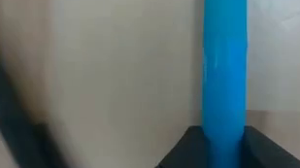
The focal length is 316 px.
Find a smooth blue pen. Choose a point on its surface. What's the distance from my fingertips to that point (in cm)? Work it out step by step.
Where the fingertips would meet: at (219, 138), depth ≈ 10.9 cm
Smooth blue pen: at (224, 34), depth ≈ 8.6 cm
Ahead = object depth - fingertip depth = 8.6 - 10.9 = -2.3 cm
Right of the fingertips ≈ -0.1 cm
Down from the fingertips ≈ -3.2 cm
Straight-line distance = √(ahead² + right² + down²) = √((-2.3)² + (-0.1)² + (-3.2)²) = 3.9 cm
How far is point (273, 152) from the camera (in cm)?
8.4
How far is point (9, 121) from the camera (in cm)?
9.6
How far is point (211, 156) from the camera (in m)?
0.090
